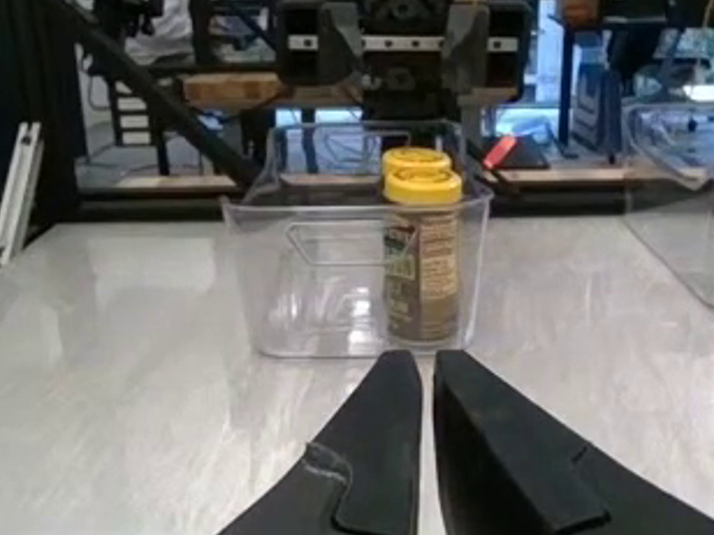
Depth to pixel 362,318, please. It's 510mm away.
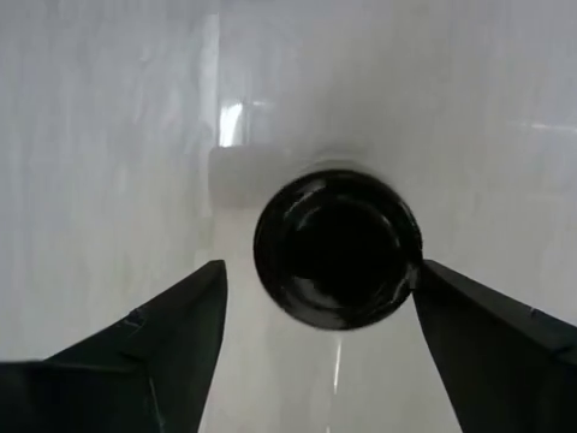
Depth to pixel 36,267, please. It's 222mm away.
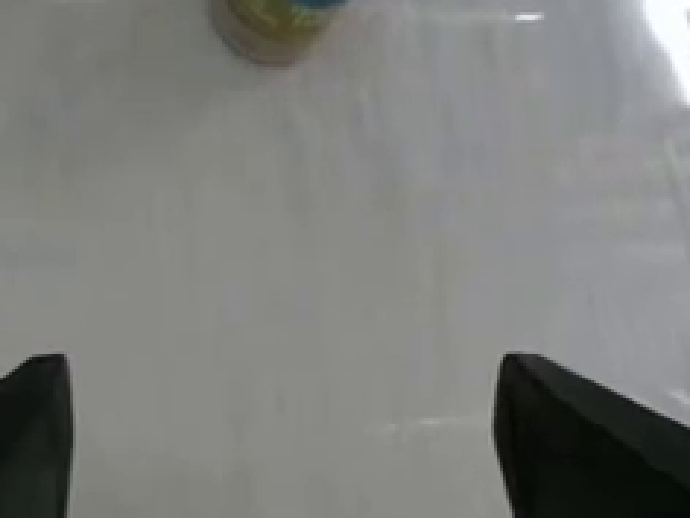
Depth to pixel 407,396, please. It's 323mm away.
